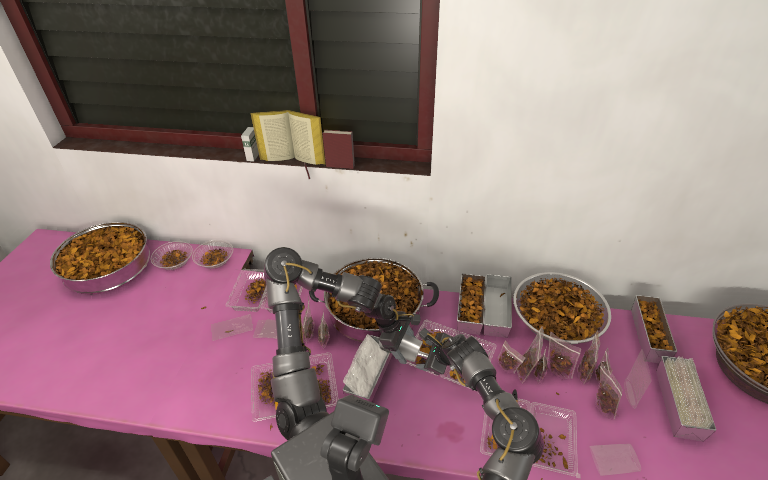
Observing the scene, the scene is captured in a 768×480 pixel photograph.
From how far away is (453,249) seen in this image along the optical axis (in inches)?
80.14

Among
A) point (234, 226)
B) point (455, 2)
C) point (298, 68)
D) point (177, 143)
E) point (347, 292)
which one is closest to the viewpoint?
point (347, 292)

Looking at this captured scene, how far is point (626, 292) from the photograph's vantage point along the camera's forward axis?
6.682 ft

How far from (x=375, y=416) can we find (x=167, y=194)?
157.8 cm

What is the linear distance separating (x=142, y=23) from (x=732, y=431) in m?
2.364

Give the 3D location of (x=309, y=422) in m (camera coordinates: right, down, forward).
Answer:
(-0.174, 0.426, 1.155)

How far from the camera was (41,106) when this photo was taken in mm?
1954

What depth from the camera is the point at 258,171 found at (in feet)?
6.352

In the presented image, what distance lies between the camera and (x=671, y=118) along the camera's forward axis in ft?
5.071

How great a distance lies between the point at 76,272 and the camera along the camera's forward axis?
199.5 centimetres

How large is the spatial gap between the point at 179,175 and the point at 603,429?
5.910 ft

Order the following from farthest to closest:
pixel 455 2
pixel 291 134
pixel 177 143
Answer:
pixel 177 143 > pixel 291 134 > pixel 455 2

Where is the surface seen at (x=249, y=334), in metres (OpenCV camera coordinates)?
(-0.501, 0.352, 1.840)

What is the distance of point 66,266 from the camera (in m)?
2.006

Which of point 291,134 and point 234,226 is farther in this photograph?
point 234,226

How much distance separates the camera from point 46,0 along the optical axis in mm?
1742

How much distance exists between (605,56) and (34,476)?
2.814m

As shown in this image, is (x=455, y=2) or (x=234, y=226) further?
(x=234, y=226)

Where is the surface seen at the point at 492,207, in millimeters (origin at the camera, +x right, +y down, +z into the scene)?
(410, -123, 1870)

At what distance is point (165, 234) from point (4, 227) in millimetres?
862

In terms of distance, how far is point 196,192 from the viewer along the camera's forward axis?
2.058 metres

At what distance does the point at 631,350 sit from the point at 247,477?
1669 millimetres

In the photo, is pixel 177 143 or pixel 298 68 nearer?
pixel 298 68
